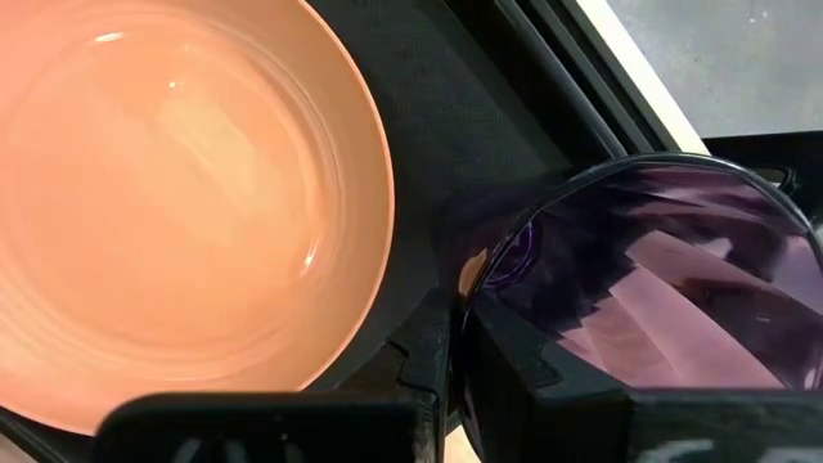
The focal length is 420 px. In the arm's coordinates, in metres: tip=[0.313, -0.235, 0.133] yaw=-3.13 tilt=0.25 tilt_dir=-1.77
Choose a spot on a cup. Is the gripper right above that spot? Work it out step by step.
Cup: pixel (669, 278)
Where the gripper would land: (424, 236)
Offset right in the image ≈ 0.059 m
Offset up in the image ≈ 0.004 m
Image right, in the arm's axes = (cos(yaw), sin(yaw)) = (cos(-3.13), sin(-3.13)) = (-1.000, -0.012)
Image up, in the arm's axes = (-sin(yaw), cos(yaw)) = (0.012, -1.000)
Move = offset right · image right + offset up · image up = 0.059 · (-1.000, -0.012) + 0.004 · (0.012, -1.000) = (-0.059, -0.005) m
Goal = tip + move = (0.313, -0.235) + (-0.059, -0.005) = (0.254, -0.240) m
Distance to move = √((-0.059)² + (-0.005)²) = 0.059 m
Lined up (within 0.02 m)? 0.059 ≥ 0.02, so no
